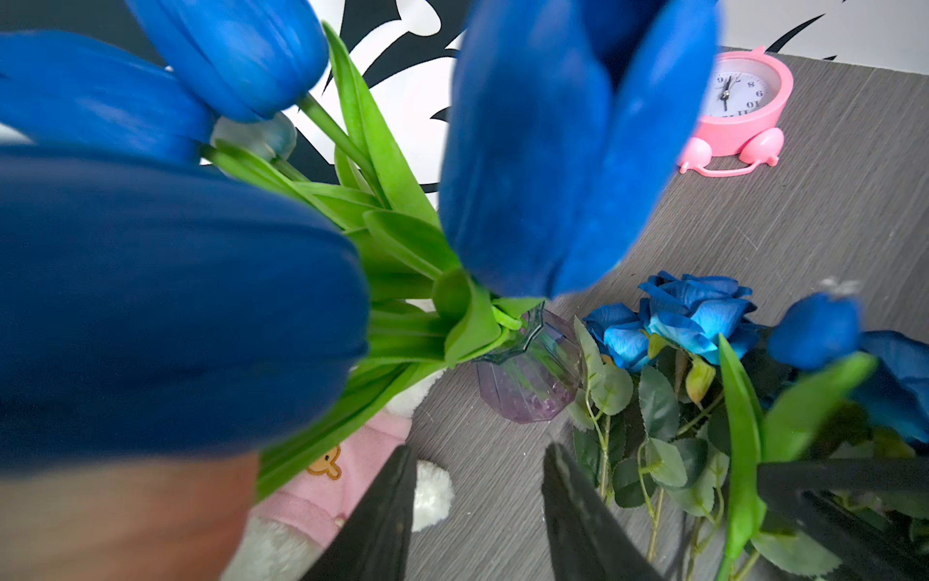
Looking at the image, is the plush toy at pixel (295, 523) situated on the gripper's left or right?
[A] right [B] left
B
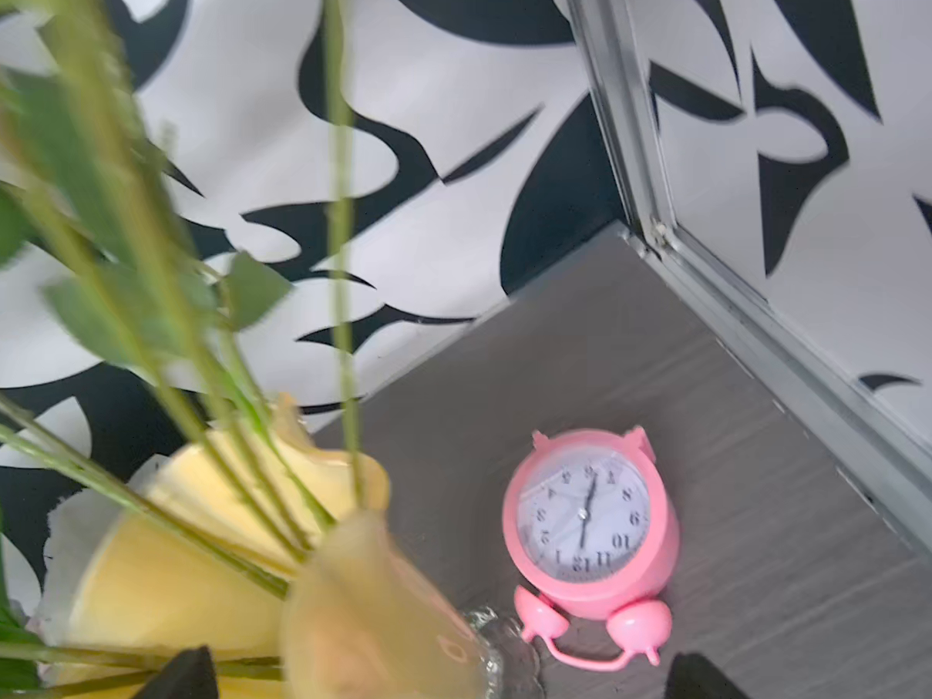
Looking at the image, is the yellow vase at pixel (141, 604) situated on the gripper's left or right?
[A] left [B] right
A
